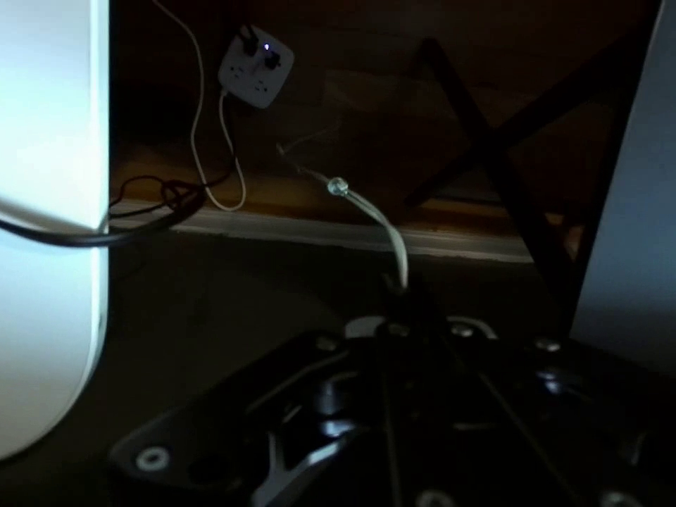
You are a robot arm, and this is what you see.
How far is the white square power strip seen at (255, 68) located from the spot at (293, 23)? Don't guess: give can't see it if it isn't shown.
=> About 9.5 centimeters.
Where in the image can you see the brown wooden floor? Don't guess: give can't see it if it isn't shown.
=> (373, 95)
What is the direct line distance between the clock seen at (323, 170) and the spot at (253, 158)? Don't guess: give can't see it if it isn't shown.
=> can't see it
